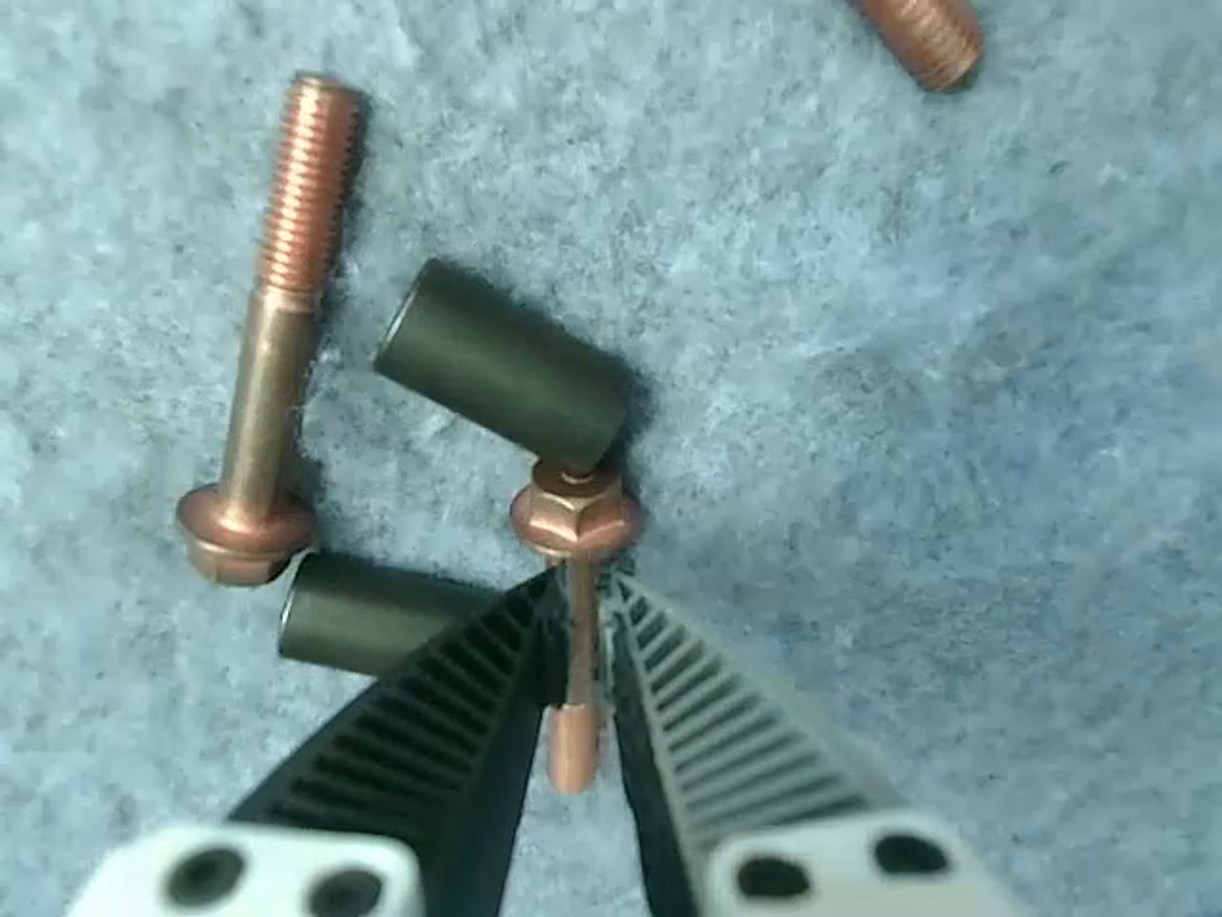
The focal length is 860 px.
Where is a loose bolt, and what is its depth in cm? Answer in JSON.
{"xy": [268, 363], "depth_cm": 12.2}
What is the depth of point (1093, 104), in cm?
11.4
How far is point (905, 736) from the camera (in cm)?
17.0
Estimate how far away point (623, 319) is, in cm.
12.8
